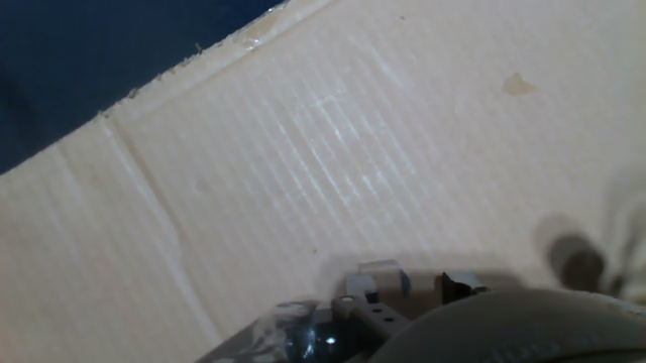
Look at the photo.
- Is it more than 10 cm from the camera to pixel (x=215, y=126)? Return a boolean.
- True
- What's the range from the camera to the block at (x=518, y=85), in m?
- The block at (x=518, y=85) sits about 0.240 m away.
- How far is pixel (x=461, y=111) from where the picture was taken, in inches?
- Depth: 9.5 in.
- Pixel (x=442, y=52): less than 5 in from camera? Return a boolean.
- False
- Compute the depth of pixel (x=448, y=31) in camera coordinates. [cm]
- It's roughly 24.3 cm from the lens.
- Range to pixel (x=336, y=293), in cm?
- Estimated at 23.6 cm.
